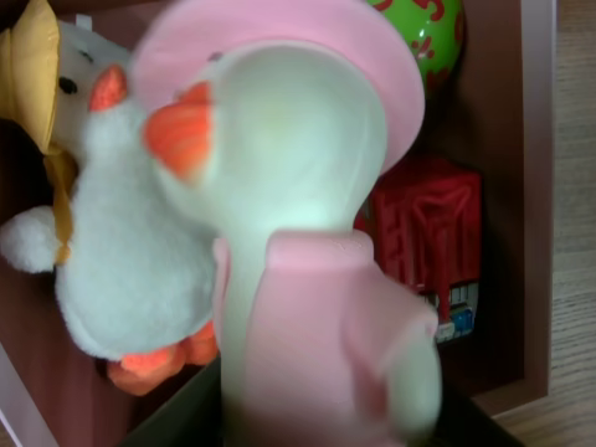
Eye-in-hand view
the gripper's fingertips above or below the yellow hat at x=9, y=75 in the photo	below
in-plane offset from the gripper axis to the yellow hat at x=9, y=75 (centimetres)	left by 10, then up by 6
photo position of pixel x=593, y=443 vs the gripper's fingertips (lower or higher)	lower
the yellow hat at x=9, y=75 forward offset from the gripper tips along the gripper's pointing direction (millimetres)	68
